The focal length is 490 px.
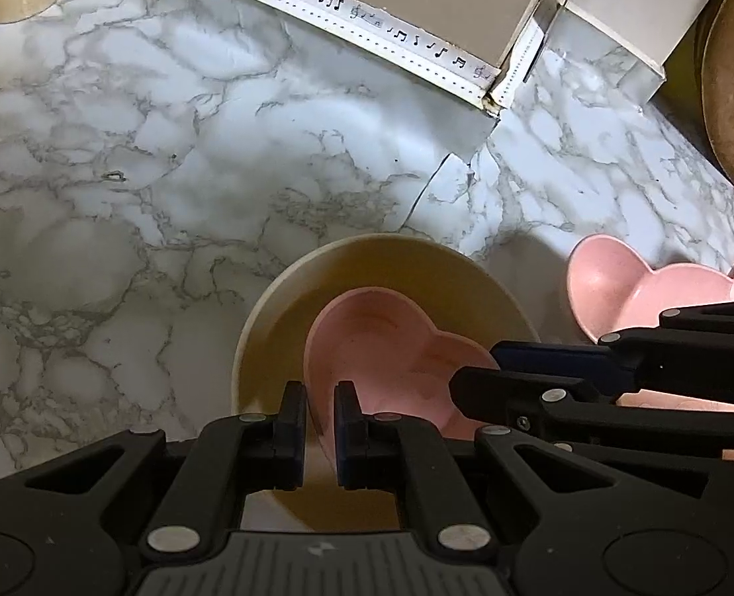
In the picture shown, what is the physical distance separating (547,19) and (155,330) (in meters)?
0.40

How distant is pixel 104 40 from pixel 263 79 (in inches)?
5.45

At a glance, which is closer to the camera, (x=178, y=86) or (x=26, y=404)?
(x=26, y=404)

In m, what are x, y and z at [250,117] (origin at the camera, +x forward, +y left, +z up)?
(0.310, 0.077, 0.121)

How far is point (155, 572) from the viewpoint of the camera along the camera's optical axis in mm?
51

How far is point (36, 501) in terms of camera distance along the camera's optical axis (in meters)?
0.06

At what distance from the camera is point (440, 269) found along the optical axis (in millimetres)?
179

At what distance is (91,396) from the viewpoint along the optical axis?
21.2 centimetres

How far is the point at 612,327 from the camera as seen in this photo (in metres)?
0.26

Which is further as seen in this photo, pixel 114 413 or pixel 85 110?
pixel 85 110

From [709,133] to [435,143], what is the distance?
1.176 ft

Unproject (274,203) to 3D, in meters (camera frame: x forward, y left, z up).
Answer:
(0.286, 0.054, 0.056)

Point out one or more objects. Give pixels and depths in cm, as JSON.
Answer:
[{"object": "larger beige bowl", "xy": [299, 276], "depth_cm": 16.3}, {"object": "pink heart-shaped bowl", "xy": [384, 356], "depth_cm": 18.4}]

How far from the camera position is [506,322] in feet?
0.59

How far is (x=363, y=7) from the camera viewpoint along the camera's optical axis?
0.942 feet

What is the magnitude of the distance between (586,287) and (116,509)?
257mm

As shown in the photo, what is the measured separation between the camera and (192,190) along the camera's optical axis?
0.903 ft

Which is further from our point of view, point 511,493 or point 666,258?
point 666,258
